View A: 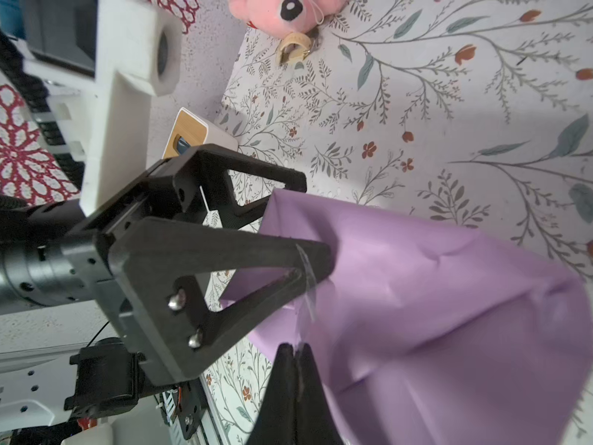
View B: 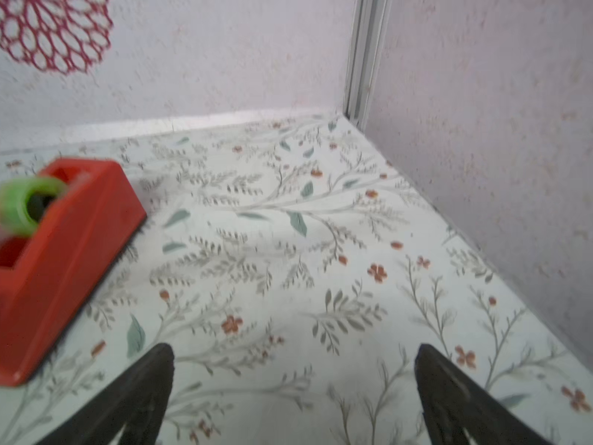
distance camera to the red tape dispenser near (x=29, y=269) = 0.157 meters
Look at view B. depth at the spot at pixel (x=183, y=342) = 0.181 meters
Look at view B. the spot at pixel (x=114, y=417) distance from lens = 0.066 meters
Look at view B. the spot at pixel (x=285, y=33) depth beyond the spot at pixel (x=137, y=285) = 0.193 meters
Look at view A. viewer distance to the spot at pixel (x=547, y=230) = 0.160 meters
